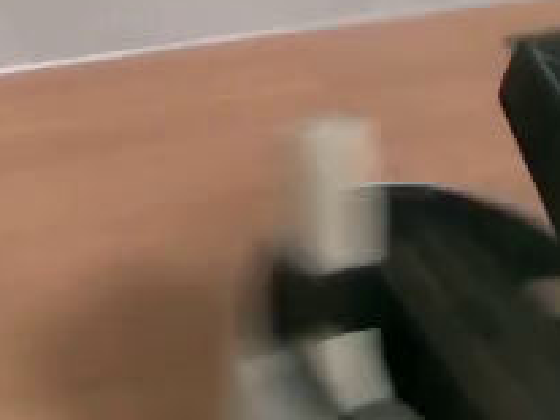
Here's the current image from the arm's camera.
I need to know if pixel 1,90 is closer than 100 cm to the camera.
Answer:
yep
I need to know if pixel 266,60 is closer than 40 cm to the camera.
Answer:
nope
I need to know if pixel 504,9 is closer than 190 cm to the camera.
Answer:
yep
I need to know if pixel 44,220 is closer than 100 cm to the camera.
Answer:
yep
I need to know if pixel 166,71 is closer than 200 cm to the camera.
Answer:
yep
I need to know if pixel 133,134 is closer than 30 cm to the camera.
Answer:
nope
